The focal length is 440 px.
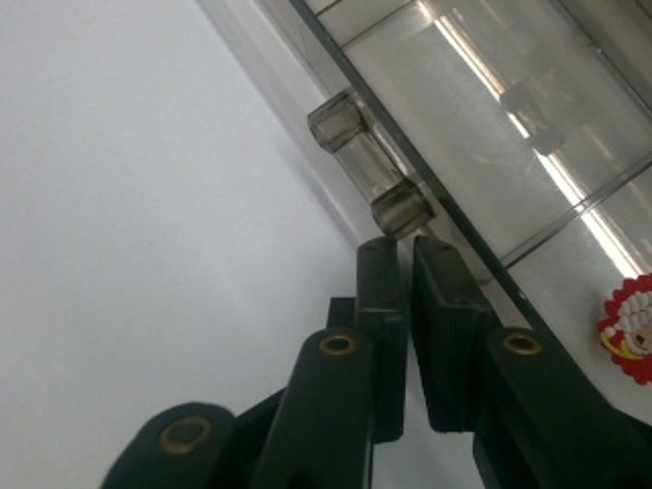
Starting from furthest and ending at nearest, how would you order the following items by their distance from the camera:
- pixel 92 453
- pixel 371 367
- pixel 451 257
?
pixel 92 453
pixel 451 257
pixel 371 367

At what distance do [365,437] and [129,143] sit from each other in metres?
0.105

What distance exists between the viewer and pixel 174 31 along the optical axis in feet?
0.414

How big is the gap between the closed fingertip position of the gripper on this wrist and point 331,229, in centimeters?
1.9

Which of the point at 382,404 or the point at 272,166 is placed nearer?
the point at 382,404

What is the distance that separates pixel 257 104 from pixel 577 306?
0.098m

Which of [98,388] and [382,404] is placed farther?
[98,388]

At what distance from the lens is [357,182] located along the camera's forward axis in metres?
0.114

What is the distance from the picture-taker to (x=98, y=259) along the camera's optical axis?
11.8 cm

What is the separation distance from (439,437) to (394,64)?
0.319 ft

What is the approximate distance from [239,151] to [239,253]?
0.090 ft

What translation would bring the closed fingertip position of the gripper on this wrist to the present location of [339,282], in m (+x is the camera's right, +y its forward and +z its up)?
(-0.013, 0.001, -0.003)

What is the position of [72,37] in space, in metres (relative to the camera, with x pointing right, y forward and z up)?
(-0.071, 0.128, 0.058)

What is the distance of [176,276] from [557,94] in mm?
112

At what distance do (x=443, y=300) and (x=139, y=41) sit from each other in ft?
0.368

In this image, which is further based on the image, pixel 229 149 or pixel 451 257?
pixel 229 149

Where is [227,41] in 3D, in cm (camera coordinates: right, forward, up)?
(-2.7, 12.4, 5.6)

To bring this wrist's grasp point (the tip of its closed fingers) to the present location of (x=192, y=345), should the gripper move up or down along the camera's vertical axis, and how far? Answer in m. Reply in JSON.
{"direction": "down", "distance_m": 0.019}

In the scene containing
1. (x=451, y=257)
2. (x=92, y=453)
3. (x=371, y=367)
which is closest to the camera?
(x=371, y=367)

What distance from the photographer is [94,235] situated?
0.119 meters

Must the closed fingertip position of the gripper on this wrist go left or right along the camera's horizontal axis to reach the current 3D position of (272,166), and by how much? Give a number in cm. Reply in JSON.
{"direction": "left", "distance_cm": 3.1}

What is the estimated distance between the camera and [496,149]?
0.375ft

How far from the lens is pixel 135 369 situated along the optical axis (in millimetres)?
113

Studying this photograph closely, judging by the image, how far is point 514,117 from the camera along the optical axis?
0.378 feet

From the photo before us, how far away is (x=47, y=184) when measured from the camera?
12.2cm

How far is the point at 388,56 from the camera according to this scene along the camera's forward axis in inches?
4.74

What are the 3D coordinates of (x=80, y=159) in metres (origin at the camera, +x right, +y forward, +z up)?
(-0.065, 0.122, 0.023)
